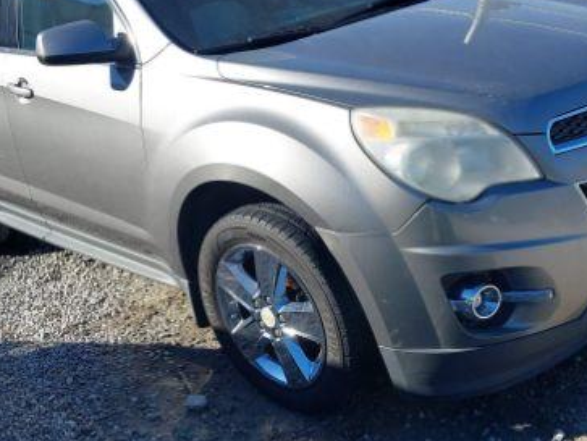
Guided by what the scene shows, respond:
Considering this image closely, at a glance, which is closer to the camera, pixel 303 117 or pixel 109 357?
pixel 303 117

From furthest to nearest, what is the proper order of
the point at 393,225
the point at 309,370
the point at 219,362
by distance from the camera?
the point at 219,362, the point at 309,370, the point at 393,225

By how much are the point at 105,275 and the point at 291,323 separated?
2.10m

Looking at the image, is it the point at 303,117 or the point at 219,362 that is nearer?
the point at 303,117

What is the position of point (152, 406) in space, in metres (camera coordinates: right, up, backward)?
(-0.55, -0.73, -3.75)

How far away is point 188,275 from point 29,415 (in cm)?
88

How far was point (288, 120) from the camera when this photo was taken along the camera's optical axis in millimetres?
3058

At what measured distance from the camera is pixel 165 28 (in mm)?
3658

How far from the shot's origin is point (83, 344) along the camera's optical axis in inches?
173

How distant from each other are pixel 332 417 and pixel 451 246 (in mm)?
973

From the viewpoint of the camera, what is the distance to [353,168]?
2881mm

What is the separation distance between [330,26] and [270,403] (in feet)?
4.84

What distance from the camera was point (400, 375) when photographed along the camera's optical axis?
2.99m

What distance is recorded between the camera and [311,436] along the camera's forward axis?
3352 mm

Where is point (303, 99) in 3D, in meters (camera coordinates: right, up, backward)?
(0.03, 0.39, -3.05)

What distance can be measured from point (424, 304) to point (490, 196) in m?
0.38

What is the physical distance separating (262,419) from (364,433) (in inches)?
16.5

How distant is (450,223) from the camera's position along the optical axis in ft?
9.03

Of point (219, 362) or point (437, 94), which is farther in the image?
point (219, 362)

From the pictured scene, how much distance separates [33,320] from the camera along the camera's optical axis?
478cm

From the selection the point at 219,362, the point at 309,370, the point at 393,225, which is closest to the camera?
the point at 393,225

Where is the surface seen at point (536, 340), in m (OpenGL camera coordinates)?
(0.73, -0.36, -2.86)

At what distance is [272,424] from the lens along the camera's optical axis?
348 cm
